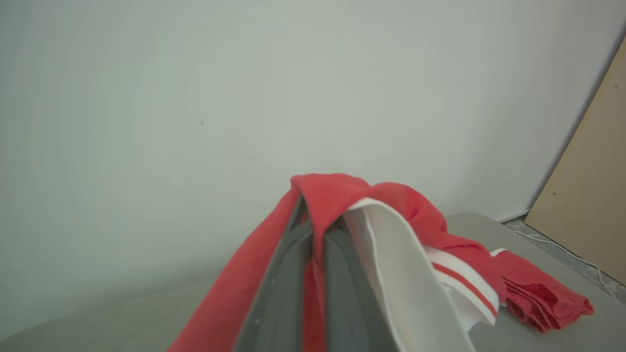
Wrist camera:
[INFO] the spot at [51, 318] depth (from camera): 44.7 centimetres.
[INFO] range the spot at [138, 186] to the spot at [51, 318]: 35.5 centimetres.
[INFO] the spot at [411, 29] vs the spot at [301, 29] nearer: The spot at [301, 29].
